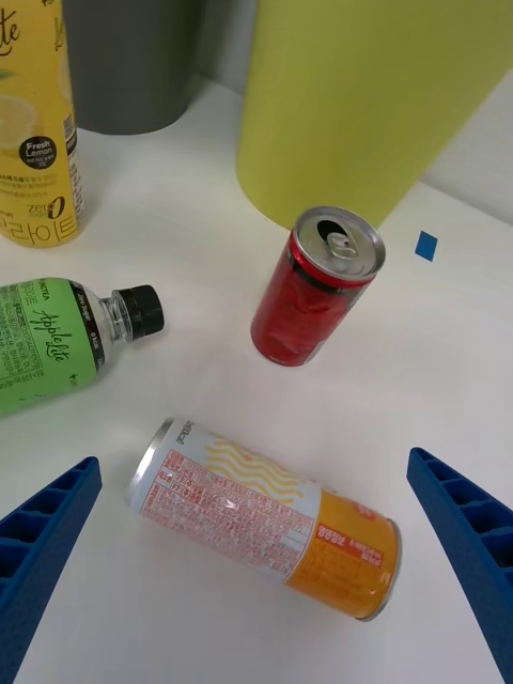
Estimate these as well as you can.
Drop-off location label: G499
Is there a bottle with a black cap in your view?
Yes, there is a bottle with a black cap on the left.

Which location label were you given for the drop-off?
The drop-off location label is G499.

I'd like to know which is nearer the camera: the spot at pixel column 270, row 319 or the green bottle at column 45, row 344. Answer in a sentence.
Measured from the camera, the closer of the spot at pixel column 270, row 319 and the green bottle at column 45, row 344 is the green bottle at column 45, row 344.

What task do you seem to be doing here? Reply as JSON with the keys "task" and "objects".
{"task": "picking up drink containers from a white surface, possibly to sort them", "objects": ["cans", "bottle"]}

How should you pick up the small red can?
Grip it gently around its sides and keep it upright, since it looks opened and thin metal dents easily.

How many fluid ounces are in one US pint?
16 fluid ounces

